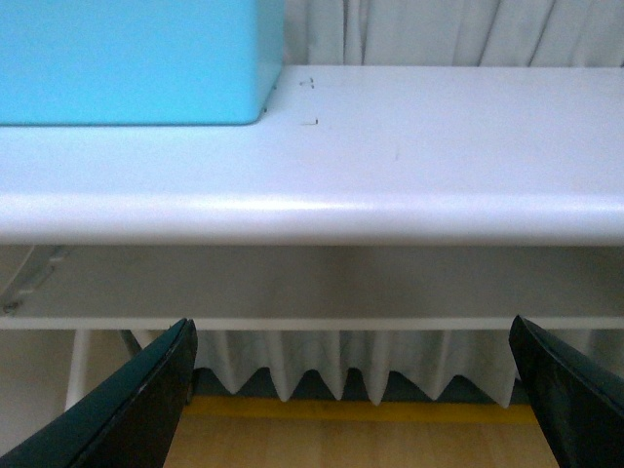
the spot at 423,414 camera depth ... 0.864m
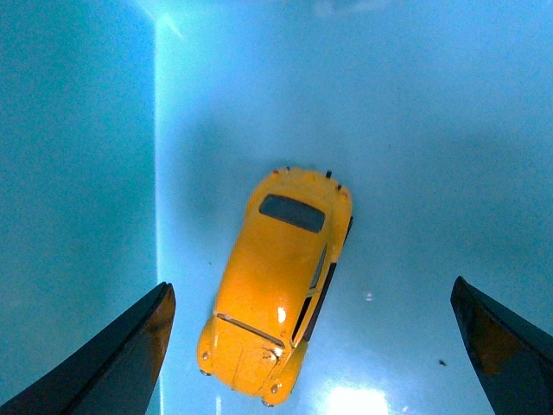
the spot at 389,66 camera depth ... 0.169m
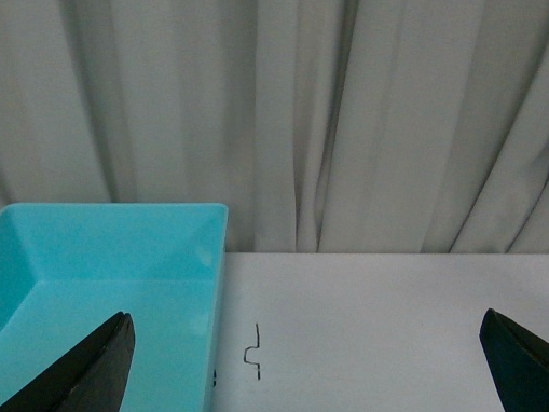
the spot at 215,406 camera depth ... 0.368m
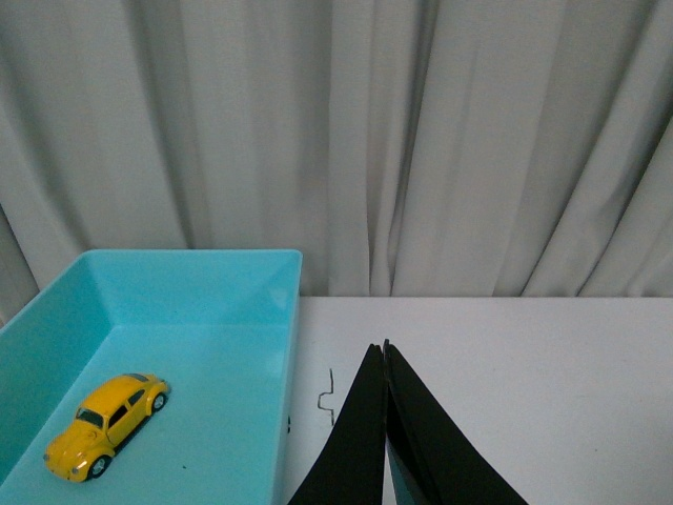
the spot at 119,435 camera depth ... 0.353m
